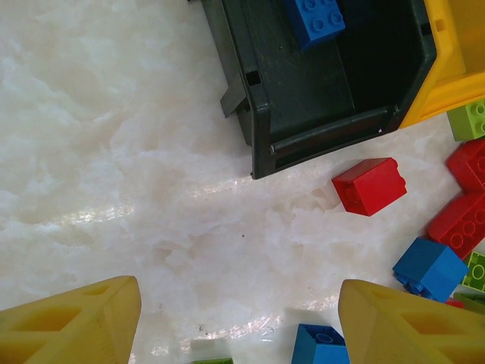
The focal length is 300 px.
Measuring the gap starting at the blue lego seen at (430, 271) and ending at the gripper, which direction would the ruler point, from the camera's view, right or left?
left

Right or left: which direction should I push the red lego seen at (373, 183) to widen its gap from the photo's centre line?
right

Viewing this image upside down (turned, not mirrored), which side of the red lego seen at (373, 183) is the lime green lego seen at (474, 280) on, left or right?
left

